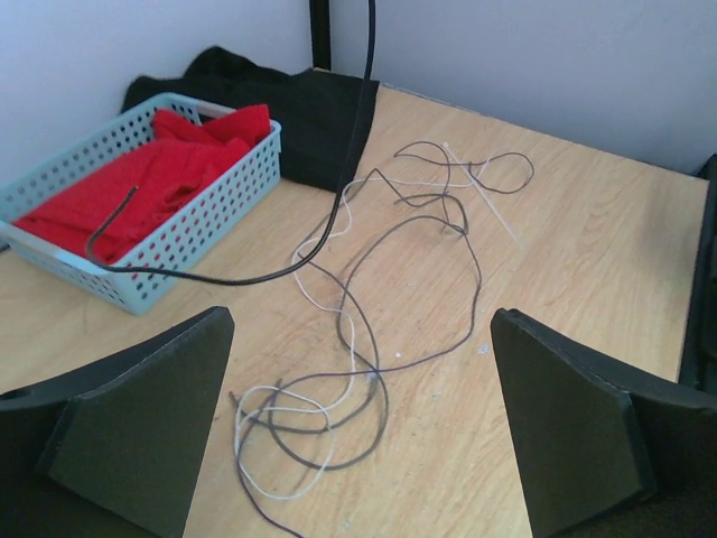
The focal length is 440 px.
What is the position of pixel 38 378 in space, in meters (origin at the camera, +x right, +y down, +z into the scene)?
(-0.301, 0.102, 0.407)

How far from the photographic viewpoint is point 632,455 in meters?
0.071

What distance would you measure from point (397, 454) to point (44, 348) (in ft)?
1.175

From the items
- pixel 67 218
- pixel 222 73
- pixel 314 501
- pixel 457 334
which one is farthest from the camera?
pixel 222 73

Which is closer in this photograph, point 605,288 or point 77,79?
point 605,288

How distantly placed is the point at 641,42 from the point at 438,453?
0.649 m

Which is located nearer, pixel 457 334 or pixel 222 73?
pixel 457 334

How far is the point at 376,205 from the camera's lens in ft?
1.915

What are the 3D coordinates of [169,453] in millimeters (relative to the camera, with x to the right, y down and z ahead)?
(-45, 43, 103)

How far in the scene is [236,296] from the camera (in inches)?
18.78

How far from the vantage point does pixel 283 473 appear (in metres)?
0.352

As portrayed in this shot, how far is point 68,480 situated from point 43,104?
618 mm

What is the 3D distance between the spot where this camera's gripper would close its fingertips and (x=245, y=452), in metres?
0.266

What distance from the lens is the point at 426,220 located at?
22.22 inches

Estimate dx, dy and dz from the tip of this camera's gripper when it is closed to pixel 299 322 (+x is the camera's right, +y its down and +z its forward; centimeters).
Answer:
(-5.5, 3.6, 30.4)

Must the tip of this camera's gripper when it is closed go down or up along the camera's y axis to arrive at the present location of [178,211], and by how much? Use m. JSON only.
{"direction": "up", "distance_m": 0.078}

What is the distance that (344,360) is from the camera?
1.390 ft

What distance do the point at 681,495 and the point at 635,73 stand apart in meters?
0.773

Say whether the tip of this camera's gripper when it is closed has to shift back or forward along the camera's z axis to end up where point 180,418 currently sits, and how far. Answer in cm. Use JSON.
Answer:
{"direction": "back", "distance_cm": 4.1}

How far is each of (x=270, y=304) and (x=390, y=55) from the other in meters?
0.614

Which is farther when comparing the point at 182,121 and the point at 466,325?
the point at 182,121

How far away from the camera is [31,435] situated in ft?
0.199

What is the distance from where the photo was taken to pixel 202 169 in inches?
20.86

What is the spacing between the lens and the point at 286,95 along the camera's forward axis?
677 mm

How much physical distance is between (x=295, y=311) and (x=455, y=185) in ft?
0.981

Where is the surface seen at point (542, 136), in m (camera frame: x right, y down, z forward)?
(0.296, -0.216, 0.703)

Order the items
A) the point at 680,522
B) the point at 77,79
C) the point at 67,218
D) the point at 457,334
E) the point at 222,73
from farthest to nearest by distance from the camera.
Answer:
the point at 222,73 → the point at 77,79 → the point at 67,218 → the point at 457,334 → the point at 680,522
